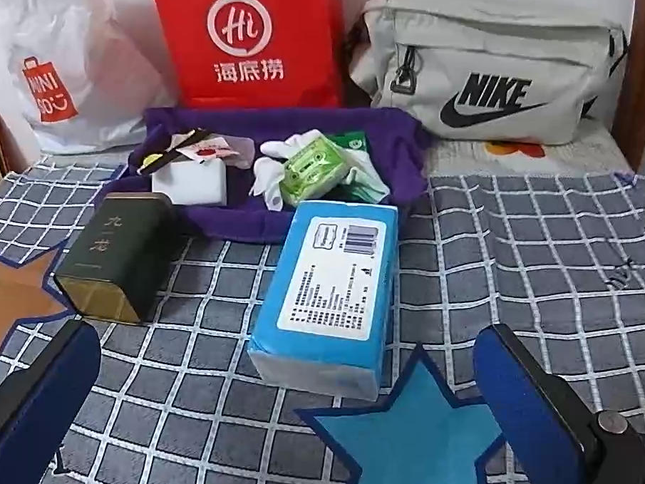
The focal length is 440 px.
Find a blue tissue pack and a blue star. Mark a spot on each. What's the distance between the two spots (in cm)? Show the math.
Blue tissue pack: pixel (323, 316), depth ≈ 29.6 cm
Blue star: pixel (415, 455), depth ≈ 25.4 cm
Difference in the image plane ≈ 11.1 cm
Depth difference = 29.6 - 25.4 = 4.2 cm
Distance = sqrt(difference in the image plane^2 + depth difference^2) = sqrt(11.1^2 + 4.2^2) = 11.9 cm
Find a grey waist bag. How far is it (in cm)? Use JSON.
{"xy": [478, 68], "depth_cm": 47.9}
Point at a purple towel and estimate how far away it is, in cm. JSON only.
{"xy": [395, 136], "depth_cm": 49.8}
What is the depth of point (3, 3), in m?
0.459
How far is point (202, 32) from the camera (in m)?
0.542
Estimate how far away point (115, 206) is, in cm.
41.8
